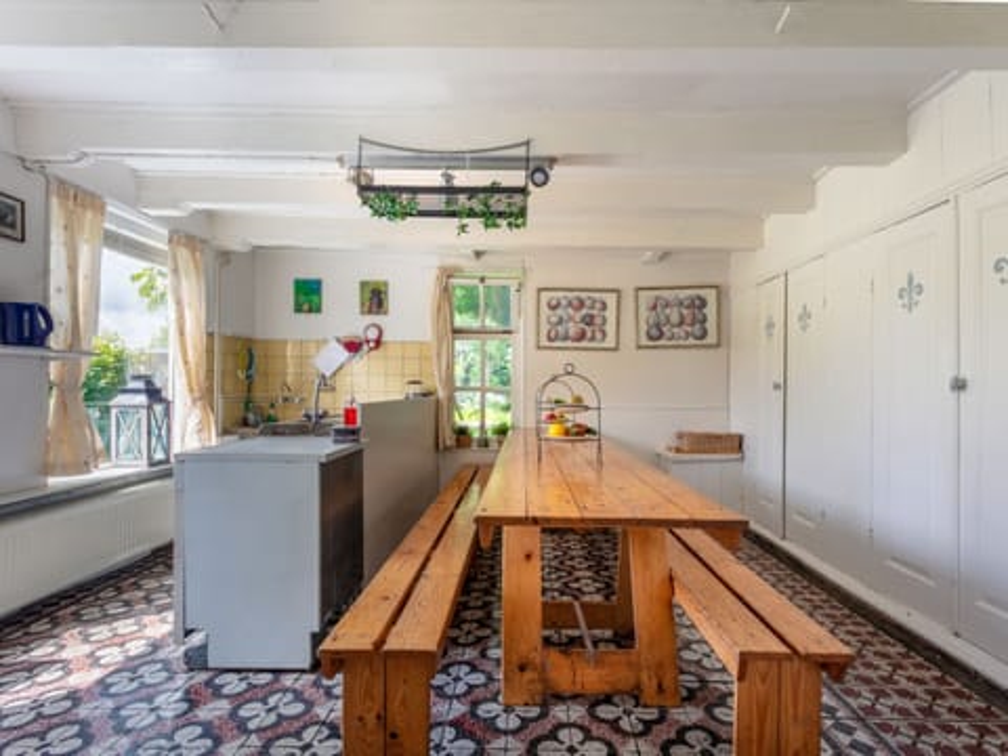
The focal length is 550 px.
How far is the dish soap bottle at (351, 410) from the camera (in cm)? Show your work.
Endpoints: (352, 396), (352, 428)
True size ≈ 16.0 cm
Size in the image = 428 - 396 = 32 px
Distance from the camera = focal length × true size / size in the image = 550 × 16.0 / 32 = 275.0 cm
